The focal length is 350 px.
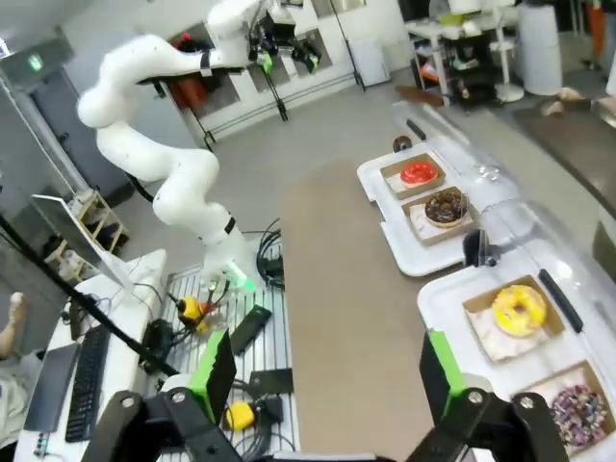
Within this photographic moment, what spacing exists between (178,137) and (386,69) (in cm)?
259.5

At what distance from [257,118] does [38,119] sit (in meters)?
2.67

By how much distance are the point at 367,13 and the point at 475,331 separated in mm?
4235

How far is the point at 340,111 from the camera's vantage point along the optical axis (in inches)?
139.77

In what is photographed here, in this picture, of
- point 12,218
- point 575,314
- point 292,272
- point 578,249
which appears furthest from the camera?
point 12,218

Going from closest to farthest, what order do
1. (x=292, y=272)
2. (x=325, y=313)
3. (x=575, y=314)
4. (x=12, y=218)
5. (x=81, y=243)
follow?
1. (x=575, y=314)
2. (x=325, y=313)
3. (x=292, y=272)
4. (x=81, y=243)
5. (x=12, y=218)

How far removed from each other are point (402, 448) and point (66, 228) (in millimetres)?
1048

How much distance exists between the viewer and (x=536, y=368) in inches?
17.16

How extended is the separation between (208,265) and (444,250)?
66.9 centimetres

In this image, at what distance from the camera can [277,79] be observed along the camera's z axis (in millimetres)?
3991

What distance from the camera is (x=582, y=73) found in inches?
106.83

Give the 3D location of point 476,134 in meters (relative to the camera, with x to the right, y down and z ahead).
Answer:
(1.345, -0.847, 2.494)

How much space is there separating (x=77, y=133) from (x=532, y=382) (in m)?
4.68

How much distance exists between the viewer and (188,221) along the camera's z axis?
0.88m

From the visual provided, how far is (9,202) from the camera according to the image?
217.5cm

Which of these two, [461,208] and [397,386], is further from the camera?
[461,208]

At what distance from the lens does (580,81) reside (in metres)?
2.61

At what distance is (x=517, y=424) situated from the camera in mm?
78

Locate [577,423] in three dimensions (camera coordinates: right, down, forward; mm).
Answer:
(364, 248, 323)

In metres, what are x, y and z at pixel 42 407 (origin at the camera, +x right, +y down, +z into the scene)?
(-0.890, 0.560, 0.821)

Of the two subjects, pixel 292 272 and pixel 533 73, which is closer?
pixel 292 272

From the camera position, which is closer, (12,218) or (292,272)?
(292,272)

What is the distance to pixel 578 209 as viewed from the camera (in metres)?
1.62
